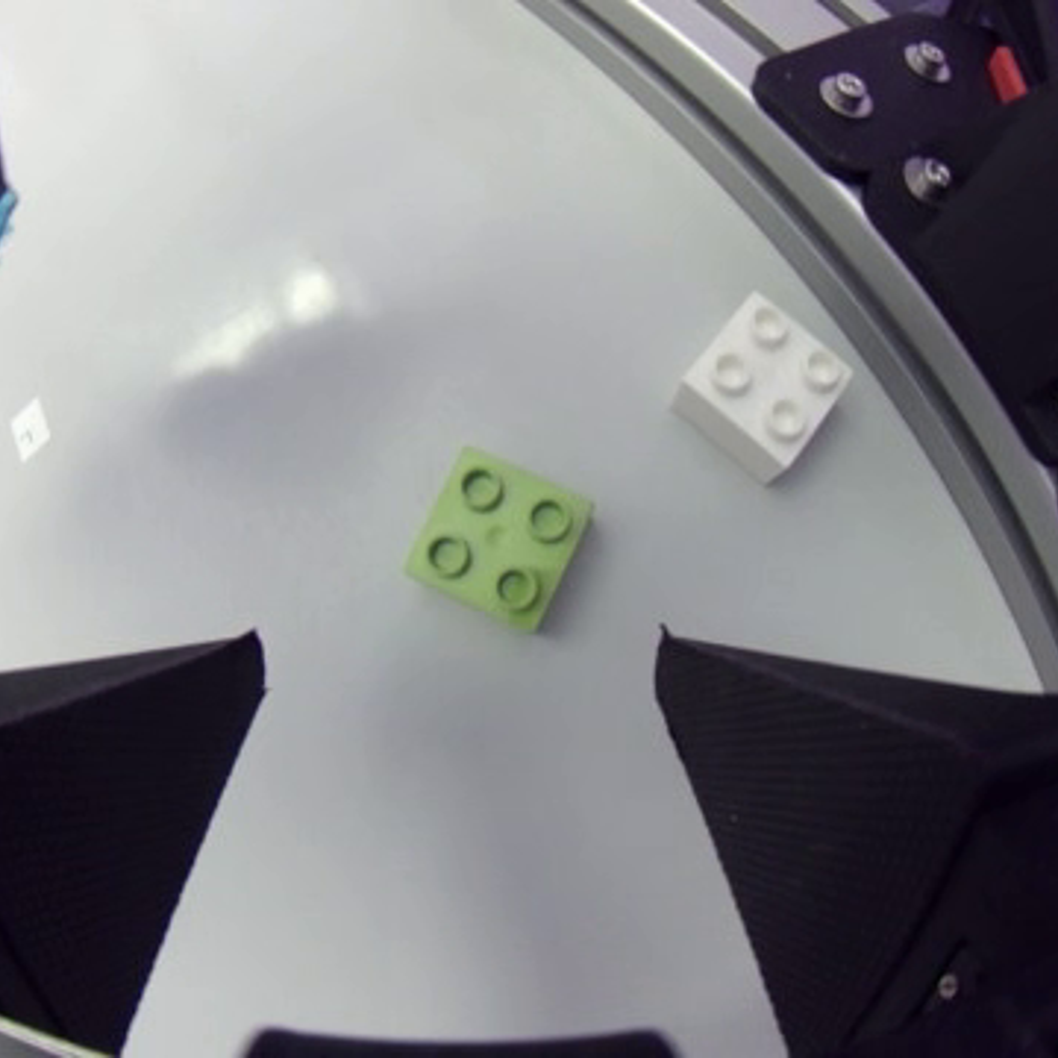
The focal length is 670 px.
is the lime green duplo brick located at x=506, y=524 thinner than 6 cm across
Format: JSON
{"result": true}
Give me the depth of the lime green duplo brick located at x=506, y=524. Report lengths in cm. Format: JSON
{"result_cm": 14.2}
